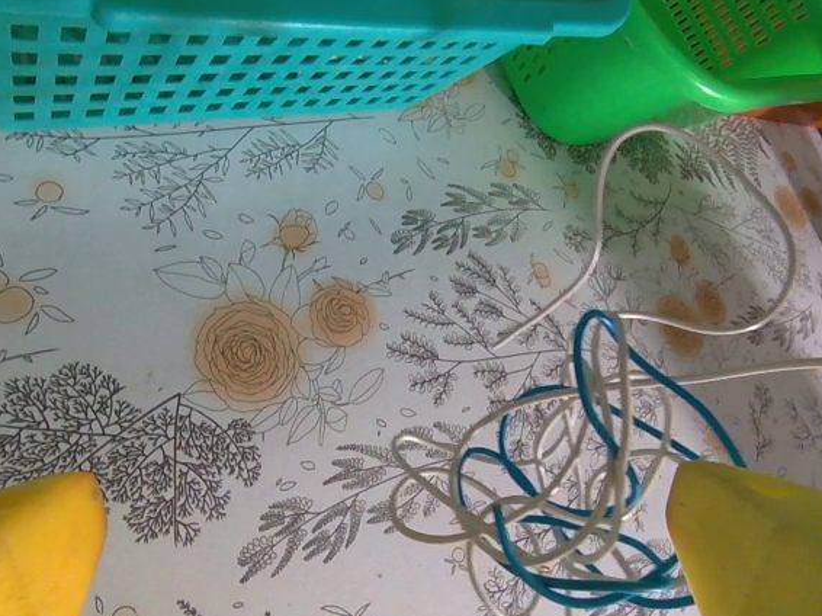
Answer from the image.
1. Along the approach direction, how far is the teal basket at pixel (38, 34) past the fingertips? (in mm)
~79 mm
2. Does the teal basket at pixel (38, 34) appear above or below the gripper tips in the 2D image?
Above
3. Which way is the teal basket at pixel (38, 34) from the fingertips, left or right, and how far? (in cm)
Left 8.3 cm
